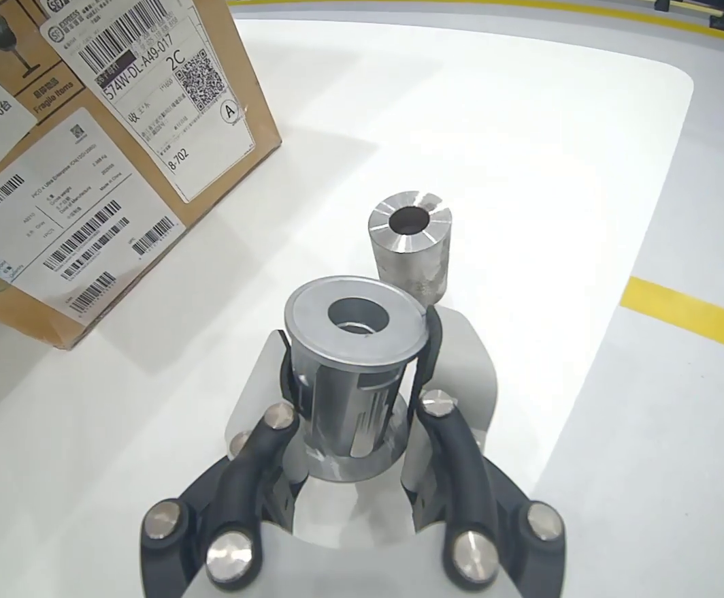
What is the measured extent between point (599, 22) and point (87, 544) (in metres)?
2.222

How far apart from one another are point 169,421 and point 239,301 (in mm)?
82

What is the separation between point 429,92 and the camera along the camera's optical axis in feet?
0.977

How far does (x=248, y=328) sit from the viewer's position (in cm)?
21.0

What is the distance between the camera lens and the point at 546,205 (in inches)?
8.39

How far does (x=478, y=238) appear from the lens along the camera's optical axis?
21.0 cm

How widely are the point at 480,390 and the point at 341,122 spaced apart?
0.283m

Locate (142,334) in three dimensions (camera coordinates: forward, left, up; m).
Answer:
(0.224, 0.152, -0.027)

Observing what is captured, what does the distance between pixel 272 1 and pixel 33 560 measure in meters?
3.038

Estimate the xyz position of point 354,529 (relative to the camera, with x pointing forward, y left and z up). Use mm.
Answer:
(142, 5, -105)

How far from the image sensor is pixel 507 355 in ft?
0.554

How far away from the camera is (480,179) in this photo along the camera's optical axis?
0.772 ft

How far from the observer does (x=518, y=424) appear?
15.1cm

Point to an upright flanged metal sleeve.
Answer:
(352,314)

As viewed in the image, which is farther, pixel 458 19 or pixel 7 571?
pixel 458 19

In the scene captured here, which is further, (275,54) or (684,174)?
(684,174)

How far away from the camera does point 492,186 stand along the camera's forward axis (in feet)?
0.754

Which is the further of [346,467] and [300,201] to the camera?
[300,201]
